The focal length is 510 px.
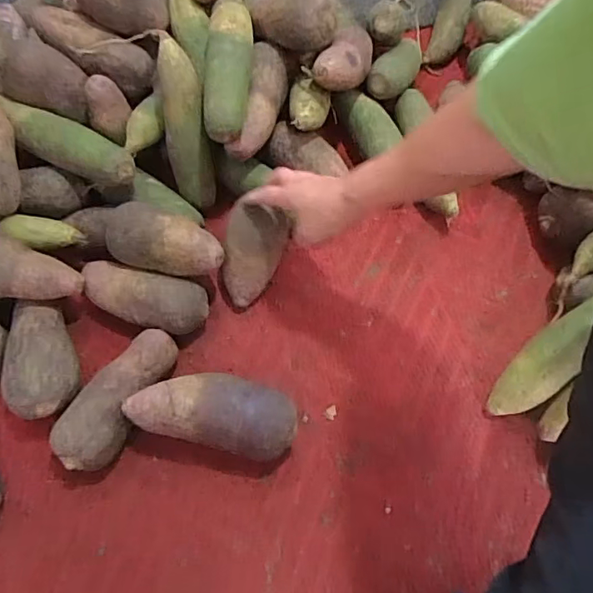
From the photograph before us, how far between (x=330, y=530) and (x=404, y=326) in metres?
0.253

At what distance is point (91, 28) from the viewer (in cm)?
64.8

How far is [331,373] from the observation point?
618mm

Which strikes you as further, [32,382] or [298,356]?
[298,356]

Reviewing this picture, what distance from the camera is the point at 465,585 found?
1.717 ft

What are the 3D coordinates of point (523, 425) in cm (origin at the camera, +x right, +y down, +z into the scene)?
(26.3, 14.9, 58.7)

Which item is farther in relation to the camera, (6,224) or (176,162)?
(176,162)

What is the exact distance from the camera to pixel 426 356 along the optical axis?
0.625 m

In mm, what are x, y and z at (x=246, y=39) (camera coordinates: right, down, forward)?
(-60, -309, 617)

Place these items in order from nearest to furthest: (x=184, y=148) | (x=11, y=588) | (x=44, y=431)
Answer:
(x=11, y=588) < (x=44, y=431) < (x=184, y=148)

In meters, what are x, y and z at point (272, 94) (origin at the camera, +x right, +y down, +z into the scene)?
(-0.030, -0.254, 0.643)

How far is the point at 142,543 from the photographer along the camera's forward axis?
0.540m

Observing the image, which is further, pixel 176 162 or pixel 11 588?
pixel 176 162

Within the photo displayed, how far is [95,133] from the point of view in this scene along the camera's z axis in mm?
623

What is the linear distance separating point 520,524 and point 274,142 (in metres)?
0.539

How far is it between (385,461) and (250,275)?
26.7 centimetres

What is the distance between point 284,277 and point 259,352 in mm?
110

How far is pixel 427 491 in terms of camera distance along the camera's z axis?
1.858 ft

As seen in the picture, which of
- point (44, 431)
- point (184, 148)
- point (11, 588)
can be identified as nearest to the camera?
point (11, 588)

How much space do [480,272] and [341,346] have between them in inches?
8.45

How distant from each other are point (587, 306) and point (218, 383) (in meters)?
0.430

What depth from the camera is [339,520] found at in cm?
55.1

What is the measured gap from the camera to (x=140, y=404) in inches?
20.58
